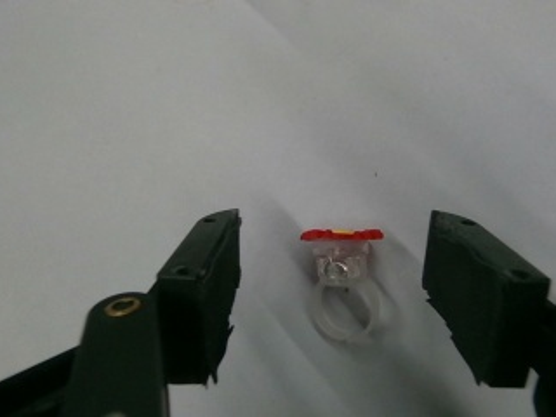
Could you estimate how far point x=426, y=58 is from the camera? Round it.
It's roughly 13 cm from the lens.

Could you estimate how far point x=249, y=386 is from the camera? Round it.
It's roughly 11 cm from the lens.

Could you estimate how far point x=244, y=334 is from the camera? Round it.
It's roughly 12 cm from the lens.

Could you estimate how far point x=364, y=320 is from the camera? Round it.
It's roughly 11 cm from the lens.

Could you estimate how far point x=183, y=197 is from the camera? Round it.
It's roughly 13 cm from the lens.

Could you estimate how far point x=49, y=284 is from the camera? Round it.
It's roughly 14 cm from the lens.

